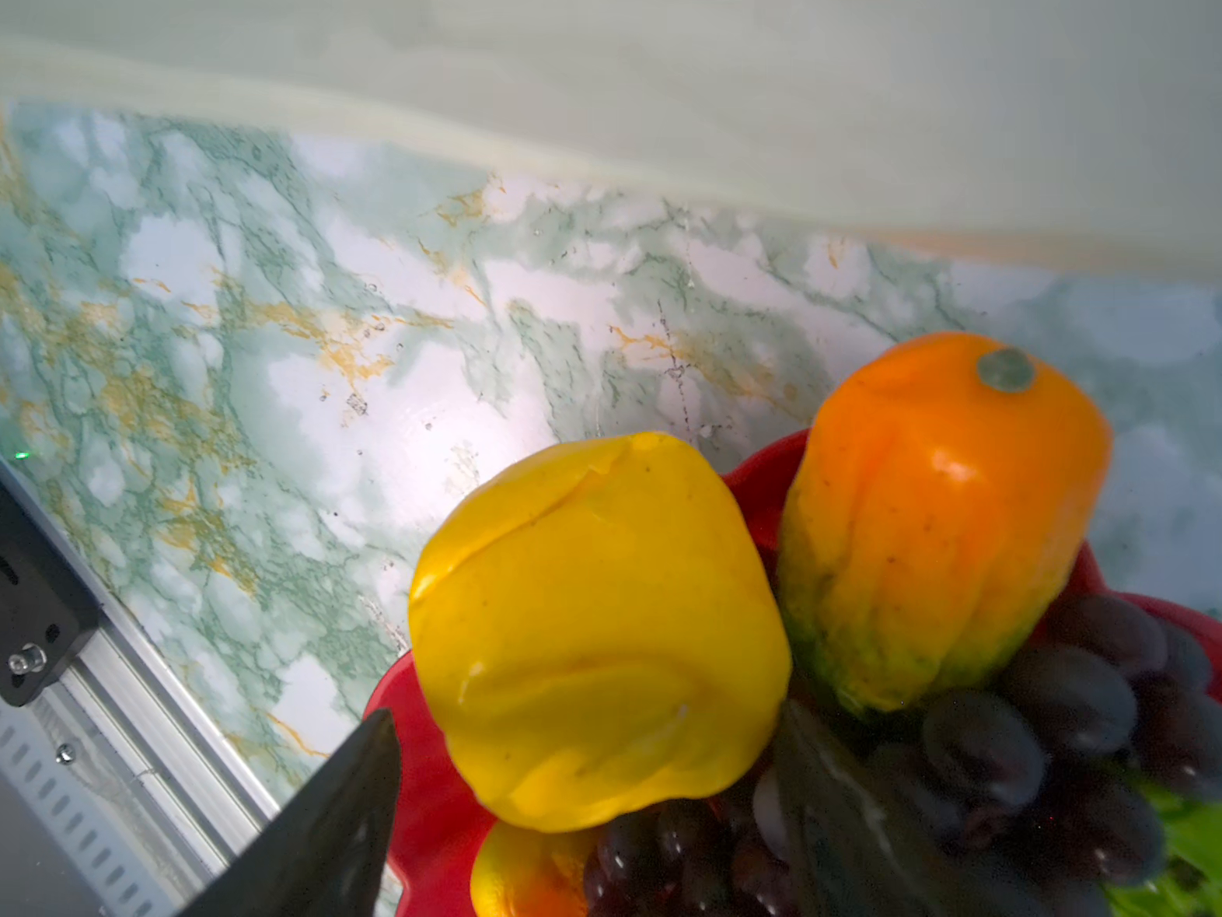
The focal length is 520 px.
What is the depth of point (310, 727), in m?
0.232
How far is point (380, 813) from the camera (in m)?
0.084
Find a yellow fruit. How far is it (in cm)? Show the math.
Pixel: (602, 656)
Endpoints: (420, 685), (766, 579)
Size in the image = √((766 − 420)² + (685 − 579)²) = 362 px
Physical size ≈ 6.4 cm
Depth = focal length × physical size ÷ size in the image = 520 × 6.4 ÷ 362 = 9.2 cm
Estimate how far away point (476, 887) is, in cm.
16.5
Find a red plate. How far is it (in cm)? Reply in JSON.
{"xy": [441, 824], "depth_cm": 17.7}
